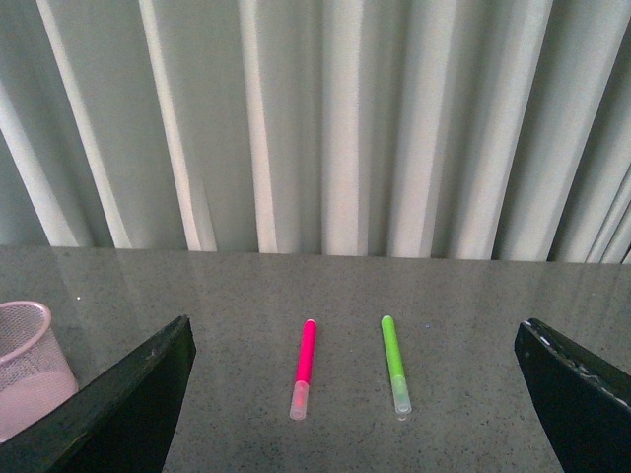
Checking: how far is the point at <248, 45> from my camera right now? Roughly 50.1 cm.
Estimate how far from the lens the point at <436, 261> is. It's roughly 64.4 cm from the lens.
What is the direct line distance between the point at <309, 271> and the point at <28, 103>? Around 47.7 cm, point to point.
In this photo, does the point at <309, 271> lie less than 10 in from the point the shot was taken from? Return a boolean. false
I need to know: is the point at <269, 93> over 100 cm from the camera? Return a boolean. false
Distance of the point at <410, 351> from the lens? The camera is 46.2 cm from the point at <410, 351>.
